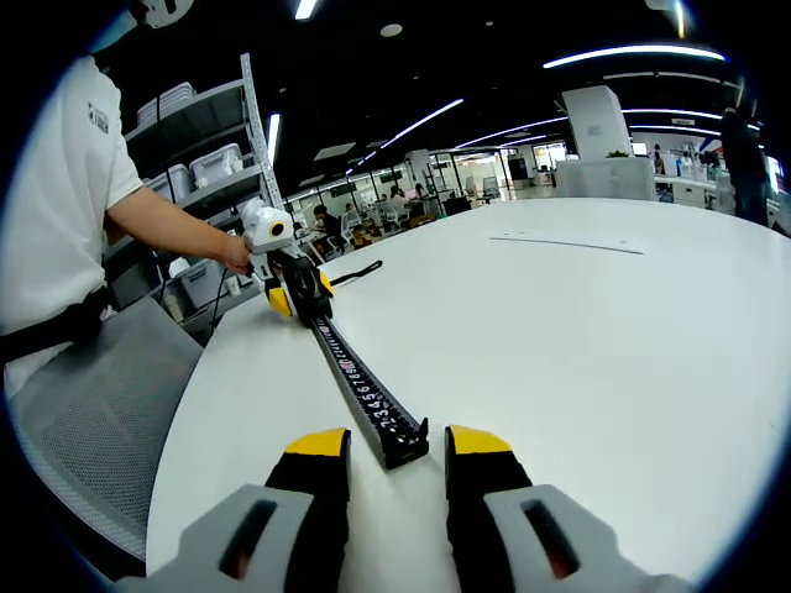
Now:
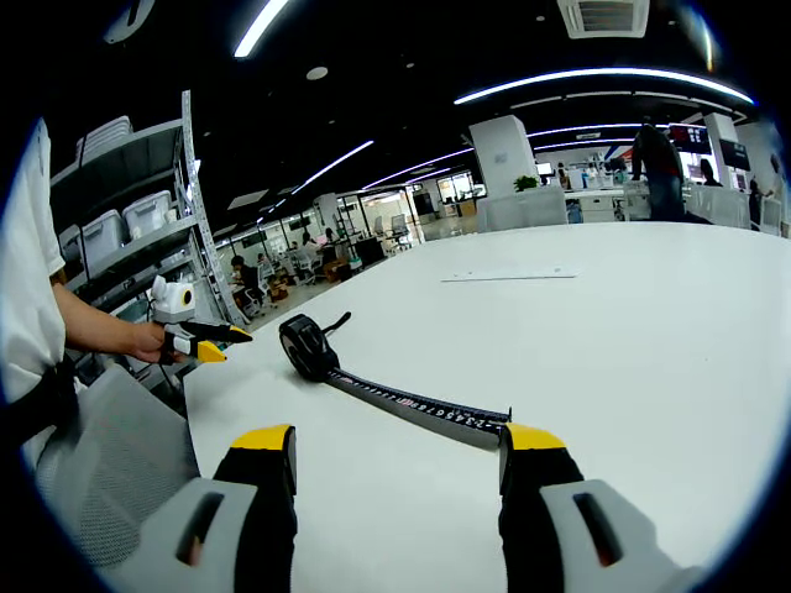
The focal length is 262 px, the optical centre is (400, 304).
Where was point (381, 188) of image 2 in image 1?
[475, 148]
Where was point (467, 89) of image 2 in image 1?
[556, 53]
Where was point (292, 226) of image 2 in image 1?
[383, 179]
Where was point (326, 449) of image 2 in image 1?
[264, 394]
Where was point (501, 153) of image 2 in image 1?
[594, 125]
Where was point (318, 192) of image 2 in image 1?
[408, 147]
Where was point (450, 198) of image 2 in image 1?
[545, 166]
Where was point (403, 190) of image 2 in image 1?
[498, 153]
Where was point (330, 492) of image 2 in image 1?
[237, 435]
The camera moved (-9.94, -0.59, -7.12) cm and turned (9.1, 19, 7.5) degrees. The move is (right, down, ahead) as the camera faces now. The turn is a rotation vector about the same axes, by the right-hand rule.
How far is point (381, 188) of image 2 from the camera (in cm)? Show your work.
In image 1: (475, 148)
Lens distortion: too large to triangulate
Estimated depth ≈ 504.3 cm
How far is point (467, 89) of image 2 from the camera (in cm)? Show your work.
In image 1: (556, 53)
Lens distortion: too large to triangulate
Estimated depth ≈ 288.7 cm
